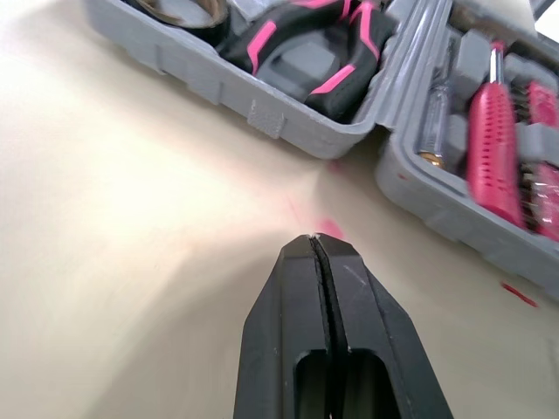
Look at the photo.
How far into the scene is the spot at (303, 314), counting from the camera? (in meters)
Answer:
The z-distance from the camera to the spot at (303, 314) is 0.062 m.
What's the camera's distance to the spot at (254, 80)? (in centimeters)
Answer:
The spot at (254, 80) sits 11.0 cm from the camera.
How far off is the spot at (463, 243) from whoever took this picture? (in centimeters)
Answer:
Along the camera's viewing axis, the spot at (463, 243) is 13.1 cm out.
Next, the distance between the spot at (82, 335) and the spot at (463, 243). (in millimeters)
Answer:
The actual distance between the spot at (82, 335) and the spot at (463, 243) is close to 128 mm.
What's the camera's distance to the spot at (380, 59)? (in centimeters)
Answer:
The spot at (380, 59) has a depth from the camera of 15.3 cm.
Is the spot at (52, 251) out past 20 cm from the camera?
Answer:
No
